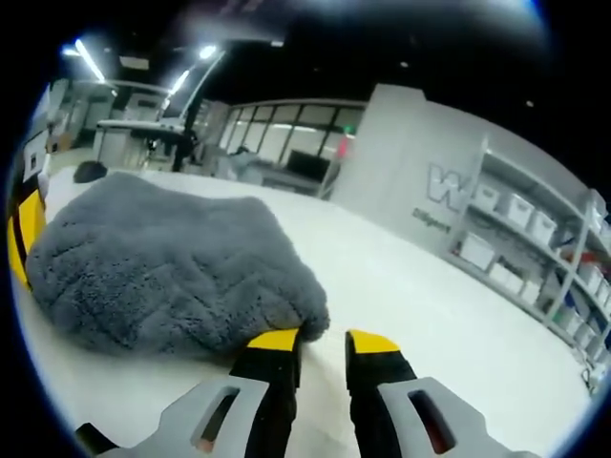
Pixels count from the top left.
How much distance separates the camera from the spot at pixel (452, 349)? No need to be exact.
0.2 metres.
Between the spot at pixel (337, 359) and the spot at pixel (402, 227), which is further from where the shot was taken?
The spot at pixel (402, 227), it's more distant.
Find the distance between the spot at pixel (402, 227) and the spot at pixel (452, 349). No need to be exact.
Roughly 2.6 metres.
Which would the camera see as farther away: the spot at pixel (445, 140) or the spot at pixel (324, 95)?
The spot at pixel (324, 95) sits farther back.
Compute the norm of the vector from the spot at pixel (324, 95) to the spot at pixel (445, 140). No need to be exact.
That's roughly 2.6 metres.
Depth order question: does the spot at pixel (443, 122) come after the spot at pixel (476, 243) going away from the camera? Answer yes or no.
yes
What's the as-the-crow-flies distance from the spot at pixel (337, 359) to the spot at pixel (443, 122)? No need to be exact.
That's roughly 3.1 metres.
